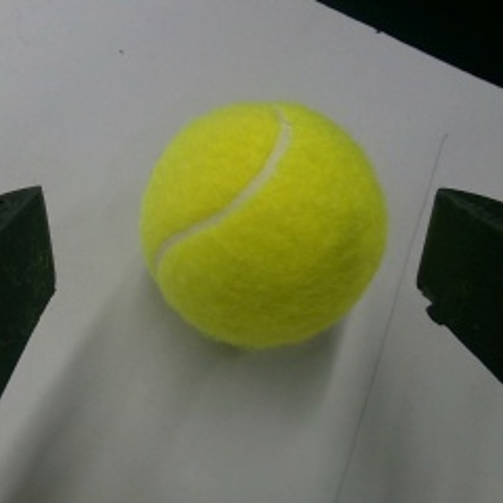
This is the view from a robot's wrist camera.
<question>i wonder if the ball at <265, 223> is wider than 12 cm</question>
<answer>Nope</answer>
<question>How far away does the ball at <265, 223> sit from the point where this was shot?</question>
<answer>9.7 cm</answer>
